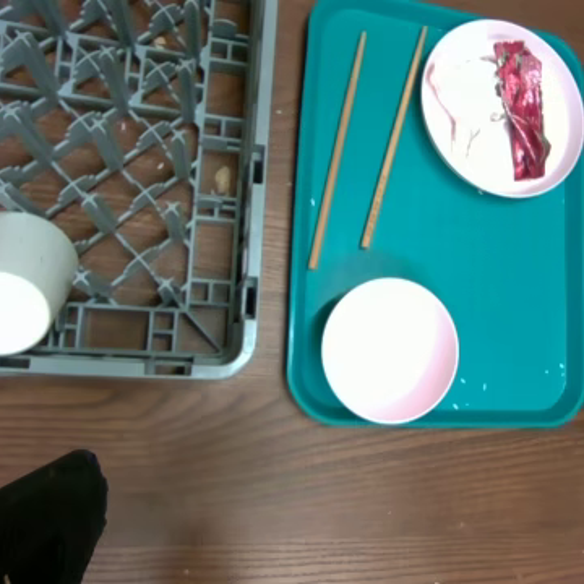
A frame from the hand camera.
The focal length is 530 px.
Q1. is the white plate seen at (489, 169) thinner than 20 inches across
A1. Yes.

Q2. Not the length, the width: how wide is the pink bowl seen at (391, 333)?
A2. 4.7 inches.

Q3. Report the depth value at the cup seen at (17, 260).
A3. 12.6 inches.

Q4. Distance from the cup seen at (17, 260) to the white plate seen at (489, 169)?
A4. 16.3 inches.

